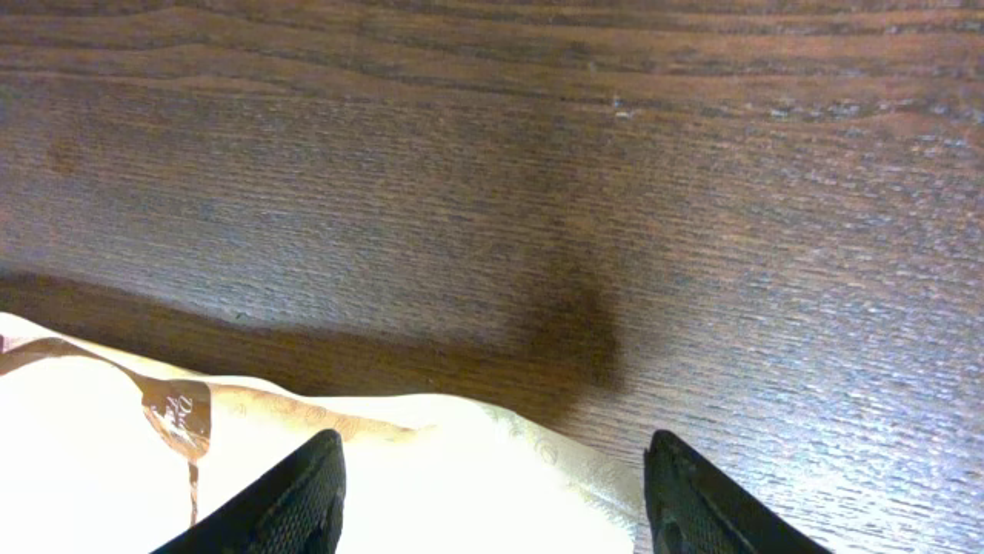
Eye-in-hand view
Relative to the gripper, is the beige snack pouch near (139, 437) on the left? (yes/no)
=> Yes
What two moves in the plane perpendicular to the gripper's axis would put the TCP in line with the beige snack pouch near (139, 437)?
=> To center the beige snack pouch near (139, 437) on the tool axis, the gripper moves 9.8 cm left and 2.8 cm down.
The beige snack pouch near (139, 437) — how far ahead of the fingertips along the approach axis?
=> The remaining forward travel before the fingers are even with the beige snack pouch near (139, 437) is 3.5 cm.
